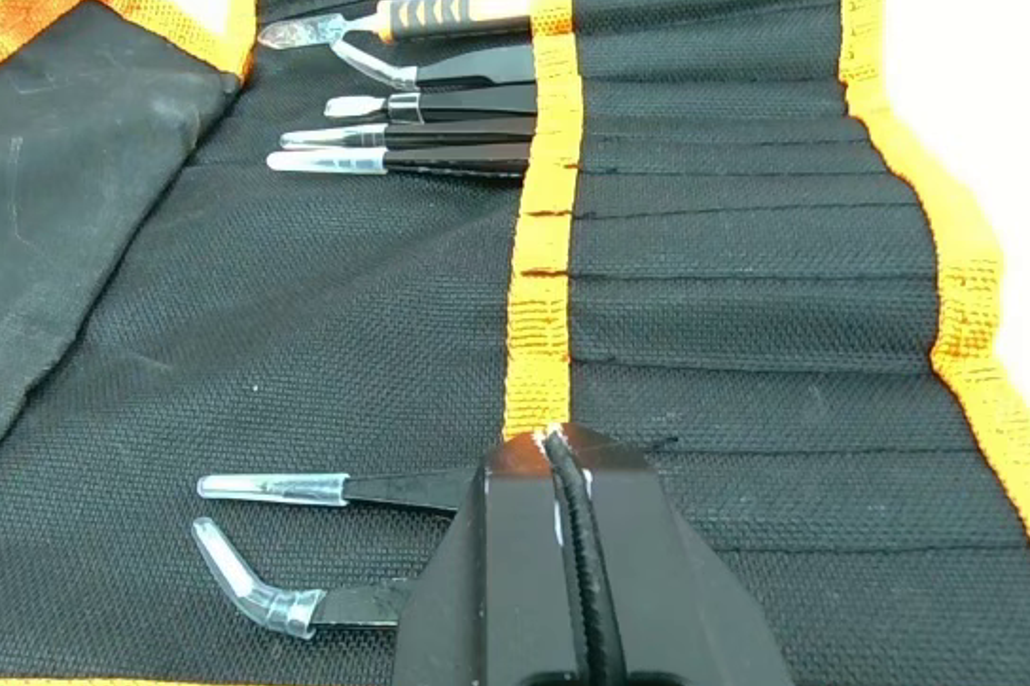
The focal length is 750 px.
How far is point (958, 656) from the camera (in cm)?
8.9
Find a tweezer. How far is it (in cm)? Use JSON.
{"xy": [504, 99], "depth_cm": 17.7}
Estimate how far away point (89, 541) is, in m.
0.113
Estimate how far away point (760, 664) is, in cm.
6.1
